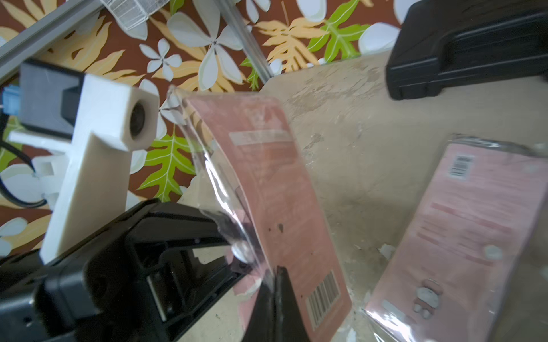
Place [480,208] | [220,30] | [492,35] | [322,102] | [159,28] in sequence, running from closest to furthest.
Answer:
[480,208]
[492,35]
[322,102]
[159,28]
[220,30]

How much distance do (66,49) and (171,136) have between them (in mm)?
262

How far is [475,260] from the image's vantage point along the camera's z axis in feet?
0.564

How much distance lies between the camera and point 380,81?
1.257 feet

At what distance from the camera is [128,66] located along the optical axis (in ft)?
1.590

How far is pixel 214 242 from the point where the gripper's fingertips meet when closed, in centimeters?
4.0

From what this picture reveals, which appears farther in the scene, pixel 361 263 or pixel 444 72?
pixel 444 72

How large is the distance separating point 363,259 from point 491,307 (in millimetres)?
101

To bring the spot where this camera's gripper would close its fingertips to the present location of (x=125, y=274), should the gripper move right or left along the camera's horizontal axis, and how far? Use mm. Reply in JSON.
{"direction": "left", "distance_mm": 70}

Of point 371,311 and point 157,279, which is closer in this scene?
point 157,279

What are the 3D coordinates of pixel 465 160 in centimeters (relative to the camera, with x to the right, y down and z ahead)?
(22.2, -1.0, 22.0)

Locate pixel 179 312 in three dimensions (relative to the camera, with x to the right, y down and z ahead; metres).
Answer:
(-0.052, 0.074, 0.107)

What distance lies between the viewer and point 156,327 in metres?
0.102

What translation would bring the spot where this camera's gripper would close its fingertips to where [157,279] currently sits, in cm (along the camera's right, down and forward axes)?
(-6.1, 0.3, 0.6)

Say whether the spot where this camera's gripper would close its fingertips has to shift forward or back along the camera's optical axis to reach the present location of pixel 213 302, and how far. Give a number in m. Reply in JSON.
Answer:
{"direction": "forward", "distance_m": 0.021}

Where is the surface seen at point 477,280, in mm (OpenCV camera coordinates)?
(176, 88, 164)

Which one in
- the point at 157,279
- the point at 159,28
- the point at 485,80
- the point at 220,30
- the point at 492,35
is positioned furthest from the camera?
the point at 220,30

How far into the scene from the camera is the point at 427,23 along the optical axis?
0.993 ft

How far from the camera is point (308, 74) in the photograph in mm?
568

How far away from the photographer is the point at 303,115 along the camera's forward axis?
463 millimetres

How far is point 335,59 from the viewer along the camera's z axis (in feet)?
1.853

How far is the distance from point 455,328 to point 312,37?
61.8cm

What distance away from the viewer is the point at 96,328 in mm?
80

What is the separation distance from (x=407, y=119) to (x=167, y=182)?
24.46 inches

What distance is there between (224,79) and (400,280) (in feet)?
2.240

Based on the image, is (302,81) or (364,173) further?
(302,81)

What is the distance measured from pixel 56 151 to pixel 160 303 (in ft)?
0.279
